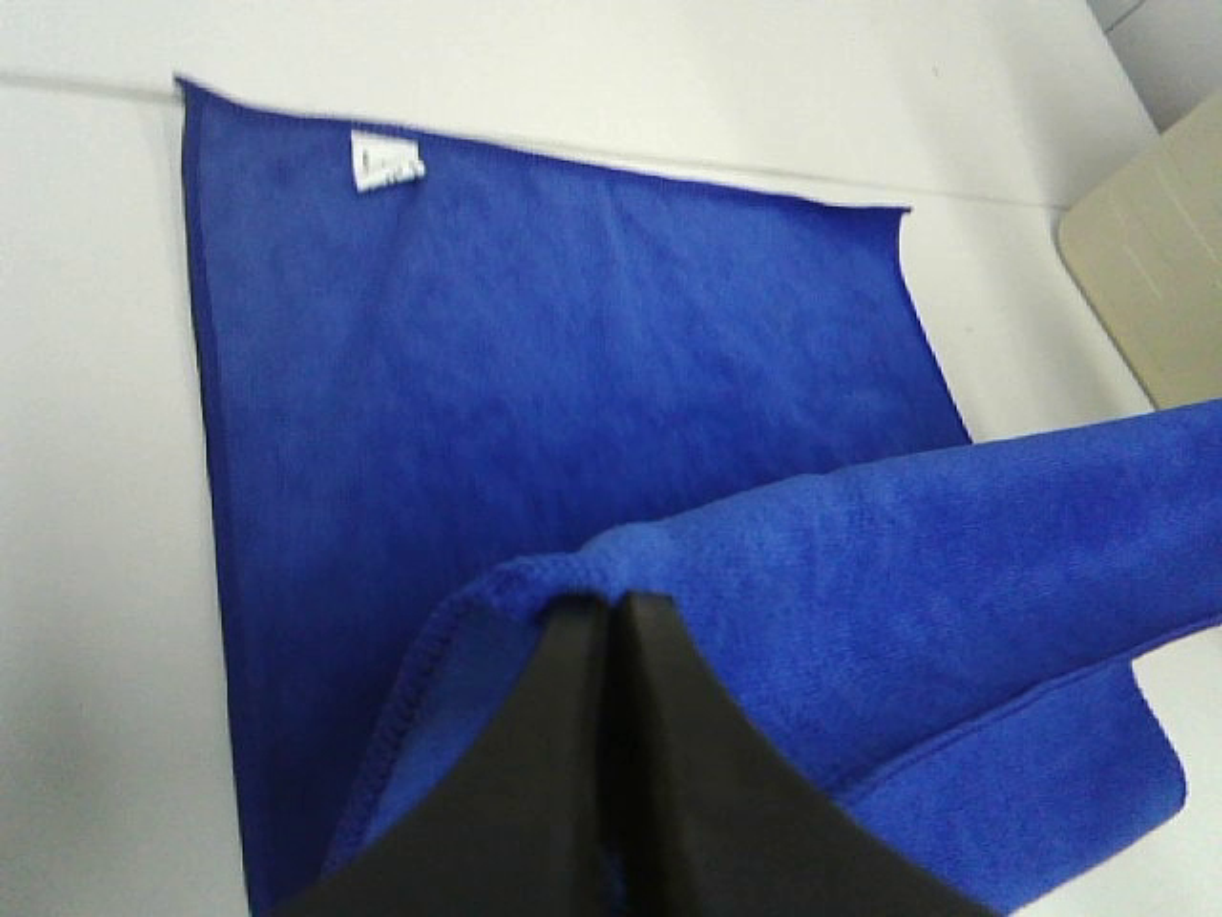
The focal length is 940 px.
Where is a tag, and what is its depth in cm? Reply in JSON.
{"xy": [386, 165], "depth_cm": 34.3}
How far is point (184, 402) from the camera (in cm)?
27.4
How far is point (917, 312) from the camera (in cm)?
47.4
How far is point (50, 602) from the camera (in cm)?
23.8
